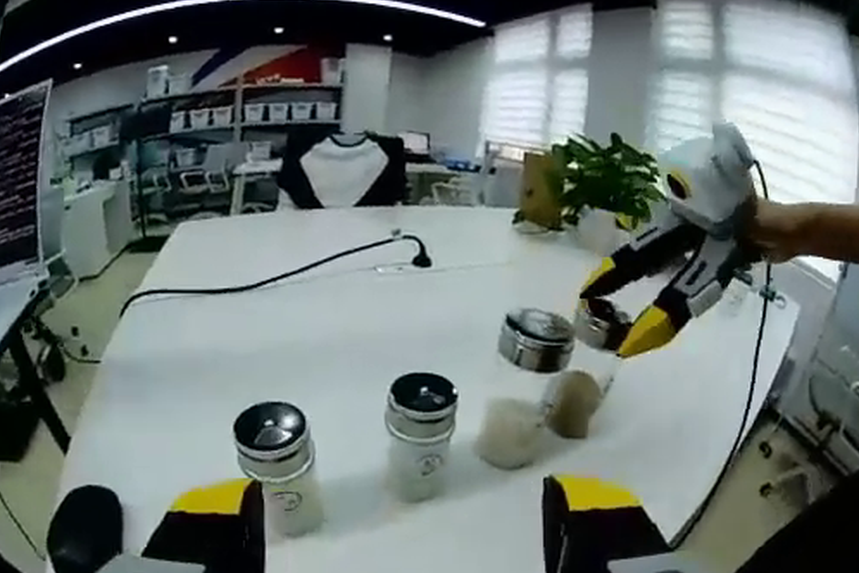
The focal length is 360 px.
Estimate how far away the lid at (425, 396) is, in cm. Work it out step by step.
Actual size ≈ 4.3 cm
Opposite edges: (388, 396), (457, 396)
Apparent size = 457 - 388 = 69 px
Depth = focal length × actual size / apparent size = 360 × 4.3 / 69 = 22.4 cm
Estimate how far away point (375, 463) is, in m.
0.278
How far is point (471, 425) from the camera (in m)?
0.326
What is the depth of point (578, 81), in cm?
246.6
